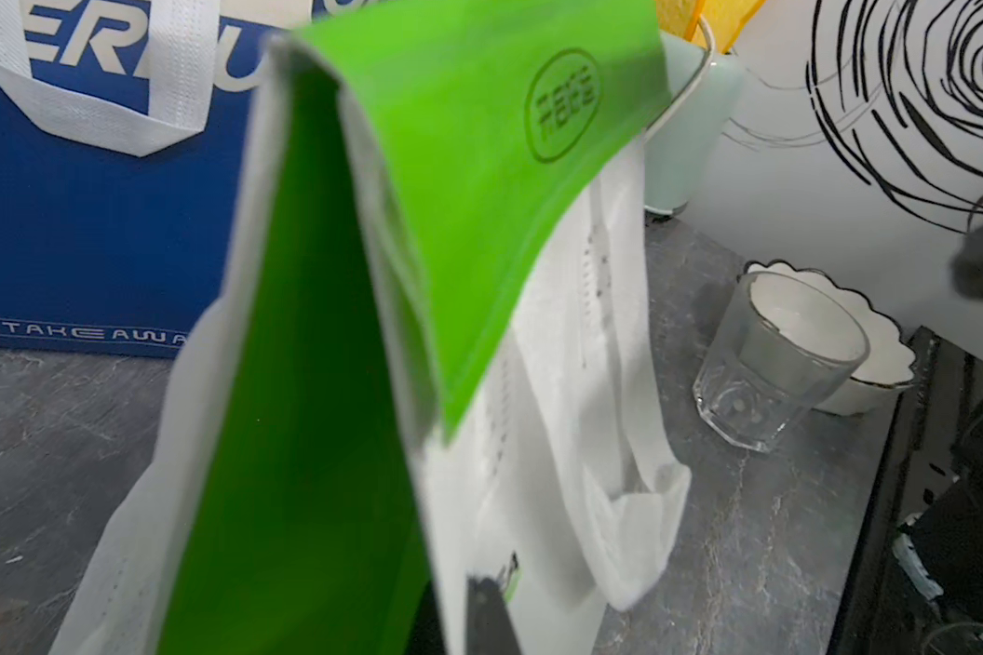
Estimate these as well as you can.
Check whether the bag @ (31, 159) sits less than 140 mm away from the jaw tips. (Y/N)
N
